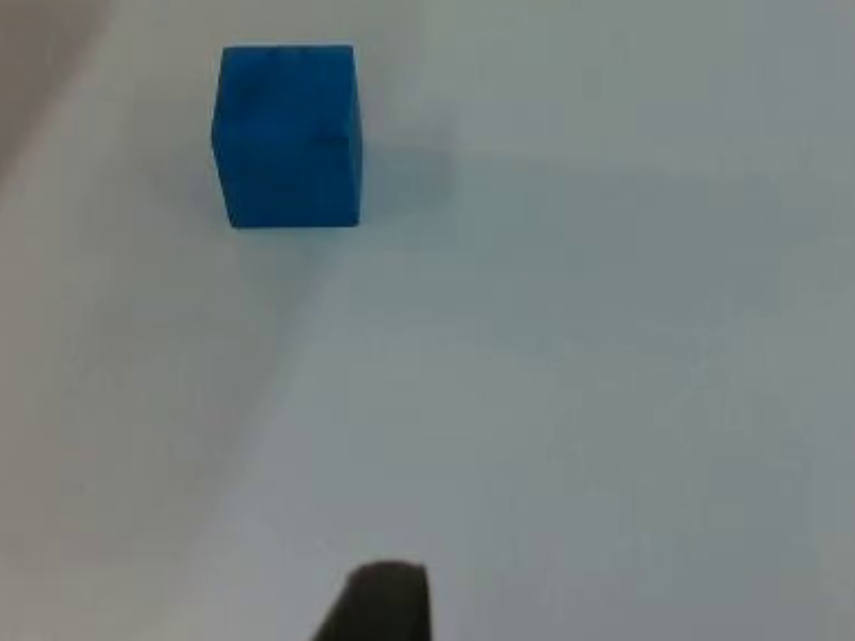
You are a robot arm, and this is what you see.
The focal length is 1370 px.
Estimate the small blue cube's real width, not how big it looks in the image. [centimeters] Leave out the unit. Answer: 5.1
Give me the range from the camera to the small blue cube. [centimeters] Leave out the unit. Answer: 47.9
